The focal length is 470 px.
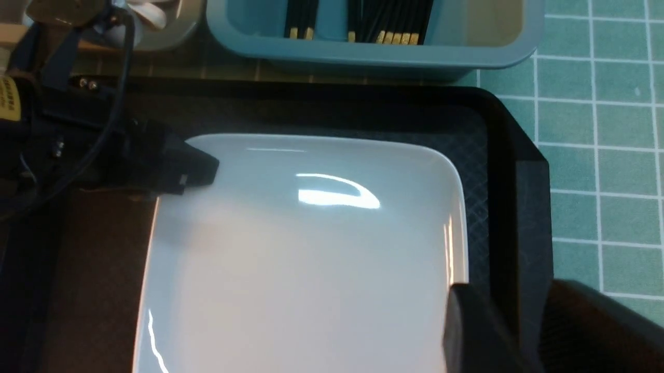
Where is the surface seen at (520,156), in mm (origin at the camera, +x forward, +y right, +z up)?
(358, 136, 29)

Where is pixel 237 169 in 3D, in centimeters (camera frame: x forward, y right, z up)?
(38.3, -8.5, 2.1)

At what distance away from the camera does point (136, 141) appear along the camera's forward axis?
0.299 metres

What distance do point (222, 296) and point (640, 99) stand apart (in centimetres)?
38.0

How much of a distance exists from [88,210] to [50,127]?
0.474ft

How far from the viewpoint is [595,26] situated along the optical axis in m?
0.414

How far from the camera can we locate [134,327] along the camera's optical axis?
364 mm

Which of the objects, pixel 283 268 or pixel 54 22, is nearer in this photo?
pixel 54 22

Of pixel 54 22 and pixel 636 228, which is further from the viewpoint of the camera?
pixel 636 228

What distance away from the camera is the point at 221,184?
0.381 m

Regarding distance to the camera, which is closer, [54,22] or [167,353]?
[54,22]

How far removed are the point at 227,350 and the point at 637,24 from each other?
1.447 ft

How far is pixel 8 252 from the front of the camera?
35.6 cm

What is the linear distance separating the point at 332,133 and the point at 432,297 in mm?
155

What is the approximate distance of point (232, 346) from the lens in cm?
35.7

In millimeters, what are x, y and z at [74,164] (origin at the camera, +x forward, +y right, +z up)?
(270, -152, 17)

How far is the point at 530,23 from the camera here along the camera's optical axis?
31.6 cm

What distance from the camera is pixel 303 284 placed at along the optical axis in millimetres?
366

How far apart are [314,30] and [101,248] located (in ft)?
0.838

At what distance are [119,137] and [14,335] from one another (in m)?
0.192

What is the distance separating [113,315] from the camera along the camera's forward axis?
1.204 feet
